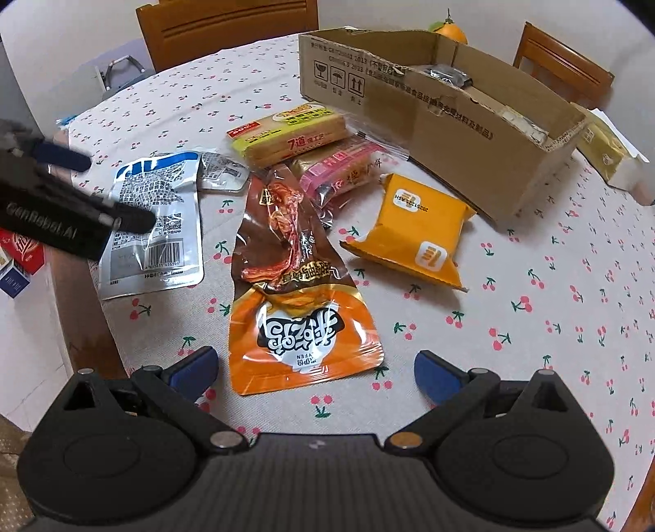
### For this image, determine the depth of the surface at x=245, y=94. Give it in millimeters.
300 mm

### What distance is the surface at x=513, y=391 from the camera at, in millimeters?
76 mm

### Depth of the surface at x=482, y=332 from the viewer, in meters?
0.158 m

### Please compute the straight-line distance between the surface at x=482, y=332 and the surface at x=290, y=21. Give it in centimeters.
69.5 cm

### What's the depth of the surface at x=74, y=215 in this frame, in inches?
3.5 in

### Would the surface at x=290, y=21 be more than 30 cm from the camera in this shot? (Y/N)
Y

